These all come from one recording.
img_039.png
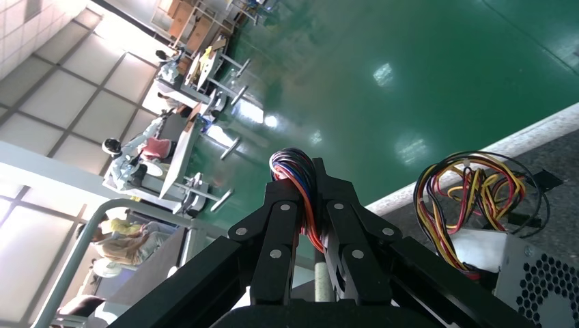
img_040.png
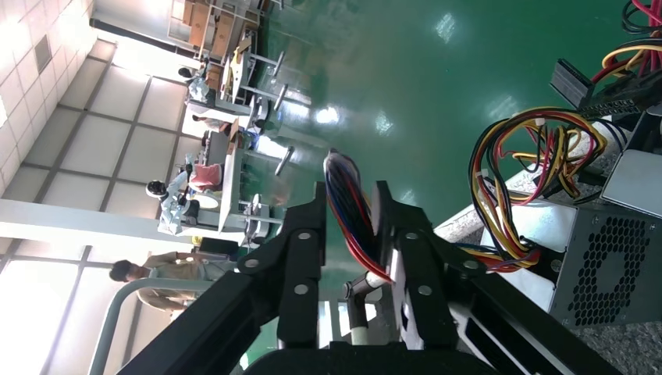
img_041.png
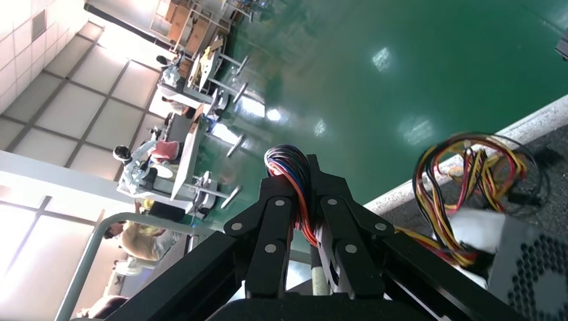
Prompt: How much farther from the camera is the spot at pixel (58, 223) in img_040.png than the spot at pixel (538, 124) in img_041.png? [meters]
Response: 4.95m

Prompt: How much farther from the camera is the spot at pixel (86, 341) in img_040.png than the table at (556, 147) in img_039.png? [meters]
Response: 5.05m

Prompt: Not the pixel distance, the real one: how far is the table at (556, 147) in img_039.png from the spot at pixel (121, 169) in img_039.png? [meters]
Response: 4.40m

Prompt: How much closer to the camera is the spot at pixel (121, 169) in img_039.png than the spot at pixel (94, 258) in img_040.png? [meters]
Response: 2.11m

